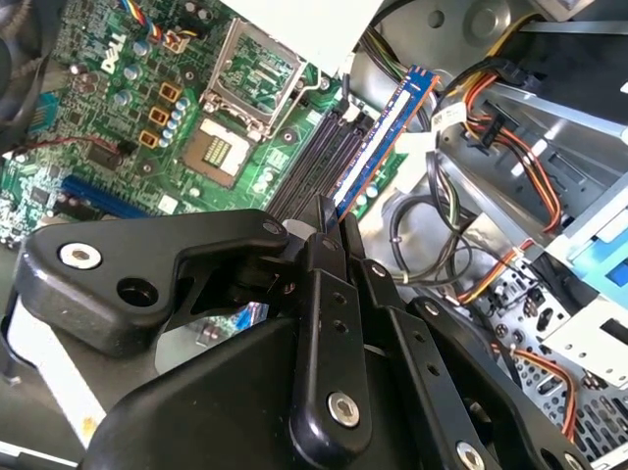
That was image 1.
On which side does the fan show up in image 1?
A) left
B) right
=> A
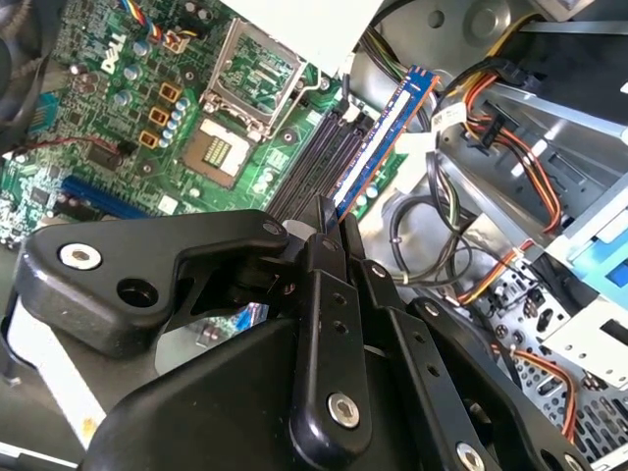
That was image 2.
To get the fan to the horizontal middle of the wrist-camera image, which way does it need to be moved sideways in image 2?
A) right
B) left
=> A
